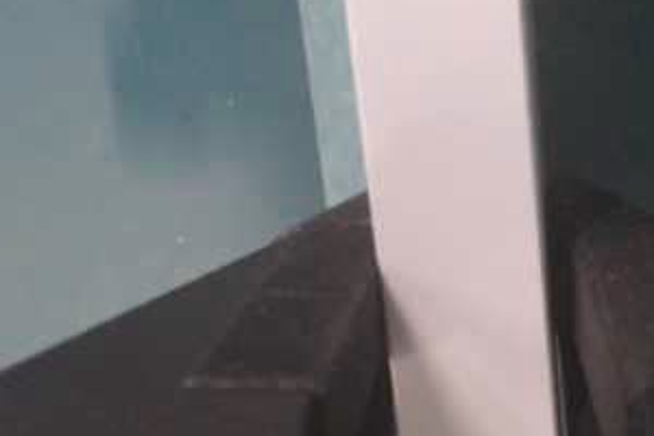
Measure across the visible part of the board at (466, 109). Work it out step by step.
Real size: about 1.5 cm
Opposite edges: (358, 120), (530, 104)
Size in pixels = sqrt((530 - 358)^2 + (120 - 104)^2) = 173 px
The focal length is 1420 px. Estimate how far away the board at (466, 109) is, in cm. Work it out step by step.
Depth = focal length * real size / size in pixels = 1420 * 1.5 / 173 = 12.3 cm
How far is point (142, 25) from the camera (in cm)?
16.5
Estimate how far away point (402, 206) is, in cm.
12.2
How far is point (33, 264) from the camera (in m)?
0.177
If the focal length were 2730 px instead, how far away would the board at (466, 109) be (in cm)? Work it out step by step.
Depth = focal length * real size / size in pixels = 2730 * 1.5 / 173 = 23.7 cm
